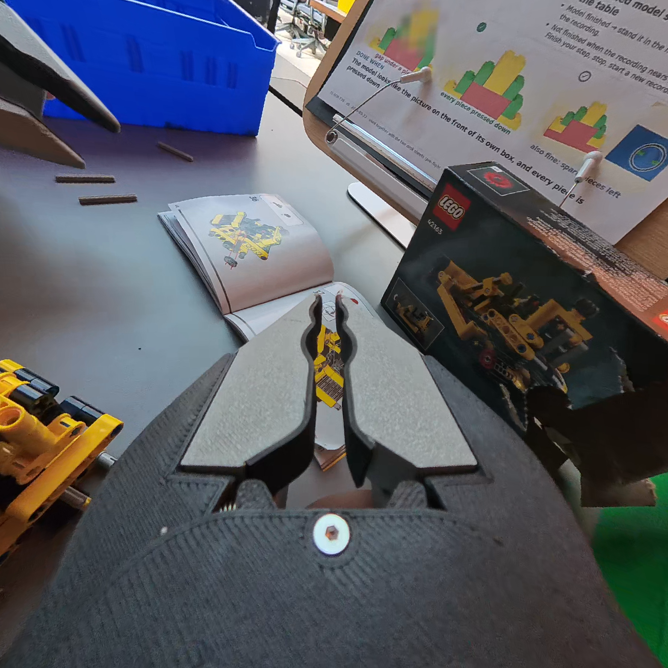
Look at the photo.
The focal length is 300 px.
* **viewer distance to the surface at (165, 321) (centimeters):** 19.2
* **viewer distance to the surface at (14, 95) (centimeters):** 16.9
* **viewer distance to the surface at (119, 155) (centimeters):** 28.2
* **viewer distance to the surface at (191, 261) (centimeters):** 22.0
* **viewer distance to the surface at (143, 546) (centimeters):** 5.2
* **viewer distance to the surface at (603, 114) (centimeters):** 20.3
